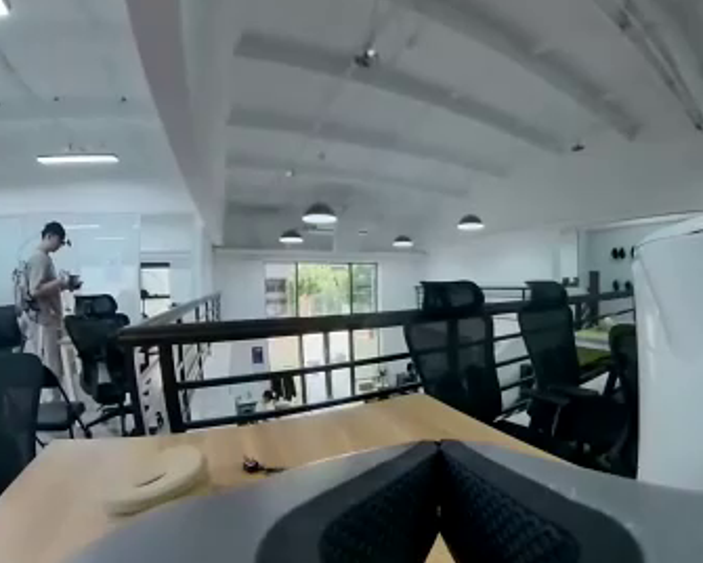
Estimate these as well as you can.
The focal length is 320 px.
I need to know: is point <527, 209> over 700 cm from the camera?
no
Of point <332, 118> and point <267, 59>, which sits deeper in the scene?
point <332, 118>
Along the viewing direction, how far away is point <376, 236>? Answer in centimetres. A rough figure will do. Digits only.
628
What's the z-distance of point <531, 118> from the camera? Answer in centimetres. A rough figure will do. Digits only.
397
Please tell me the depth of point <194, 185> as seen from the camera. Answer in centimetres. A rough figure will do. Digits only.
318
In this picture, how far from the camera is point <418, 32>? Answer in centimetres. A rough figure will do. Digits only.
243
